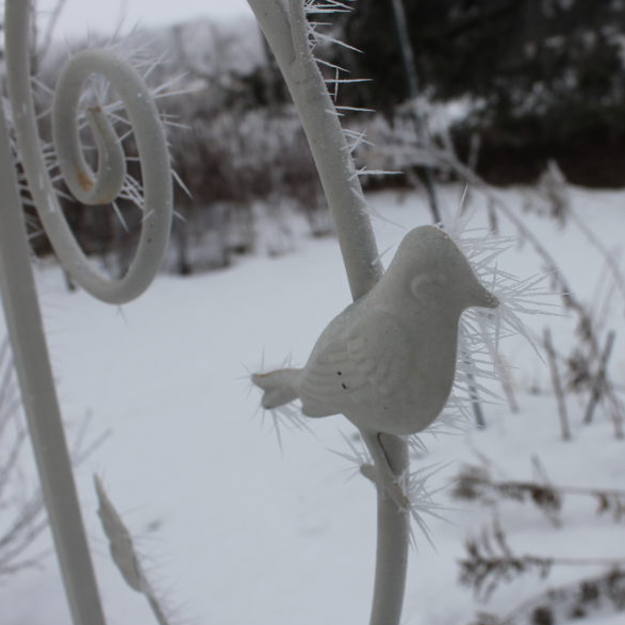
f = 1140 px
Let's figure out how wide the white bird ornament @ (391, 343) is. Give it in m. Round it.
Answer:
0.04 m
